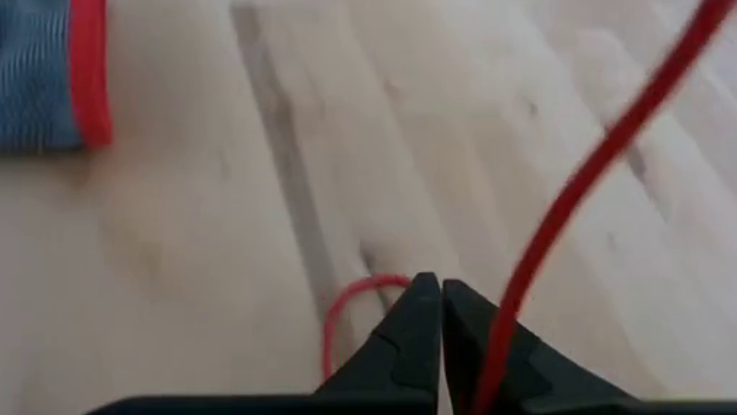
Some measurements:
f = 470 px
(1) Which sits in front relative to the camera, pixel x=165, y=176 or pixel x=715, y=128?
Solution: Pixel x=165, y=176.
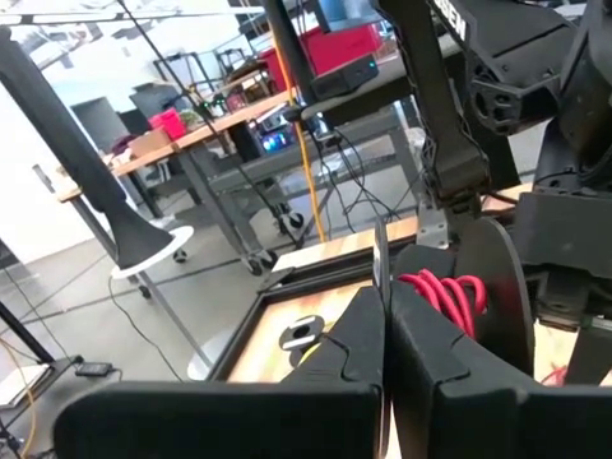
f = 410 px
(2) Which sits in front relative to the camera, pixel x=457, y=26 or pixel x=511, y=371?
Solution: Pixel x=511, y=371.
